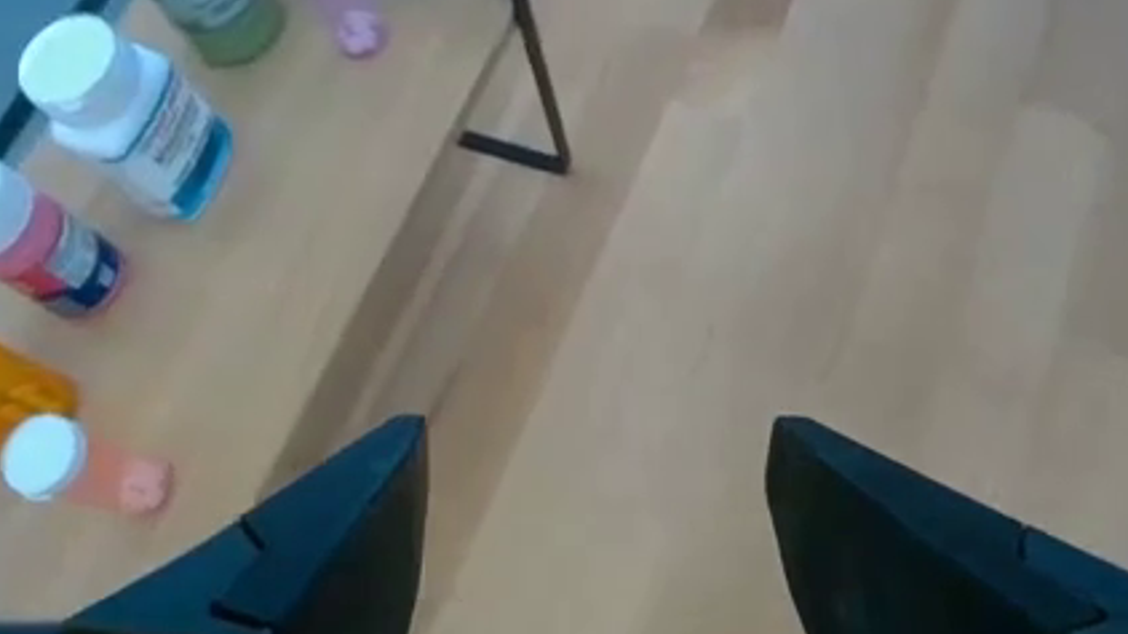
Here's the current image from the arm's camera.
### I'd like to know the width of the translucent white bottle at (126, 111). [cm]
4.9cm.

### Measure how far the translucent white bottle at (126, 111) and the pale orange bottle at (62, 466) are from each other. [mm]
135mm.

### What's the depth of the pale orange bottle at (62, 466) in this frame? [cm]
27.6cm.

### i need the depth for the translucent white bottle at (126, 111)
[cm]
32.5cm.

